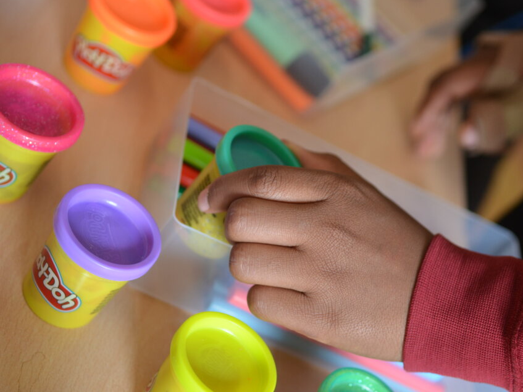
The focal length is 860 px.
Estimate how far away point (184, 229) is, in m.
0.475
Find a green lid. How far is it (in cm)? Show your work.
Position in the image: (252, 150)
Endpoints: (215, 149), (291, 151)
Apparent size = √((291 − 215)² + (151 − 149)²) = 76 px
Real size ≈ 4.4 cm
Depth = focal length × real size ÷ apparent size = 860 × 4.4 ÷ 76 = 49.8 cm
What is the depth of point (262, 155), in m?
0.505
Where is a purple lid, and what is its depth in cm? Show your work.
Position in the image: (107, 232)
Endpoints: (61, 202), (154, 262)
Apparent size = √((154 − 61)² + (262 − 202)²) = 111 px
Real size ≈ 5.6 cm
Depth = focal length × real size ÷ apparent size = 860 × 5.6 ÷ 111 = 43.4 cm
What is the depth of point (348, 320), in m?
0.463
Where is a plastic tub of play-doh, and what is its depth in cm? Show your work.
Position in the image: (90, 255)
Endpoints: (41, 318), (133, 199)
Apparent size = √((133 − 41)² + (318 − 199)²) = 150 px
Real size ≈ 7.6 cm
Depth = focal length × real size ÷ apparent size = 860 × 7.6 ÷ 150 = 43.6 cm
